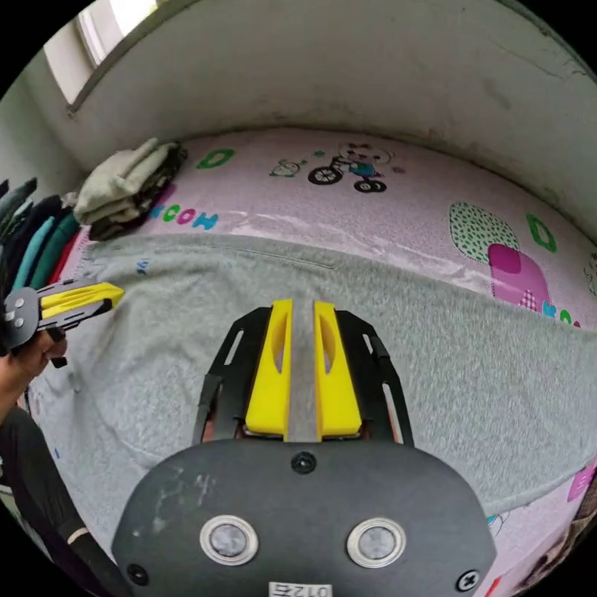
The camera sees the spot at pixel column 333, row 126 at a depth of 389mm.
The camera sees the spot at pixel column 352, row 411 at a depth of 61mm.
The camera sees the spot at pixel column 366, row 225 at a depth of 262mm.
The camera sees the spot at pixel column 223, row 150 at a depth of 423mm.
